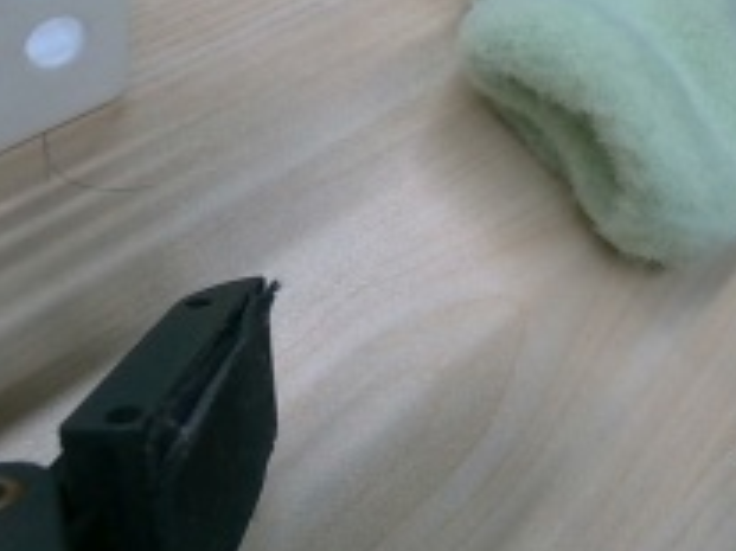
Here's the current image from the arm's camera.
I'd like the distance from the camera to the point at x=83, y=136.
0.142 m

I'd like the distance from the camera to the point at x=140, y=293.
0.130 m

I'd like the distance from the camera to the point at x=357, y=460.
0.122 m

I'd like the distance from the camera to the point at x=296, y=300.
0.135 m

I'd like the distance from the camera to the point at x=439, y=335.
0.136 m

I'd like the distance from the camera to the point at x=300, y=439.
0.123 m

